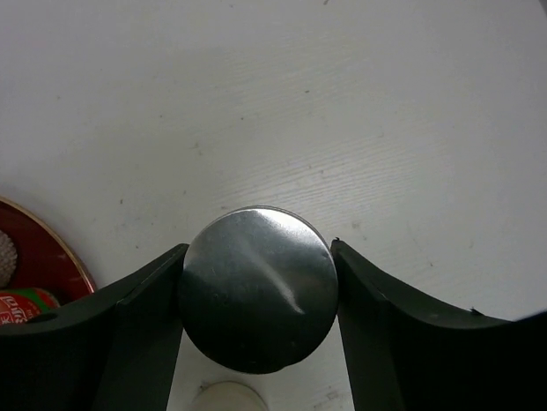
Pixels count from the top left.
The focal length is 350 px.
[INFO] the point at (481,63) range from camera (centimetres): 30.3
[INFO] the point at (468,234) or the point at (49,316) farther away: point at (468,234)
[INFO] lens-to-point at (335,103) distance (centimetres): 29.6
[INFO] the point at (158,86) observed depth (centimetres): 29.9
